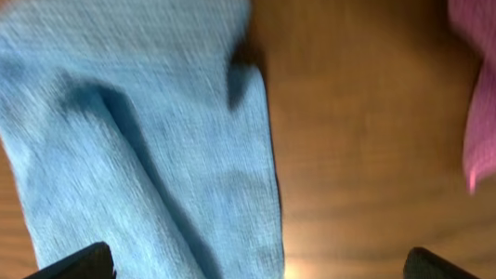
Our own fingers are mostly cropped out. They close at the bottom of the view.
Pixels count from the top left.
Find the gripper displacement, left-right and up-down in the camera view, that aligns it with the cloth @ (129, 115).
The alignment correction needed for the cloth @ (129, 115) in the gripper frame is 3.4 inches left and 0.5 inches up.
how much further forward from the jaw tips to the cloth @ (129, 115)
Ignoring sideways offset, the cloth @ (129, 115) is ahead of the fingertips along the approach axis by 4.8 inches.
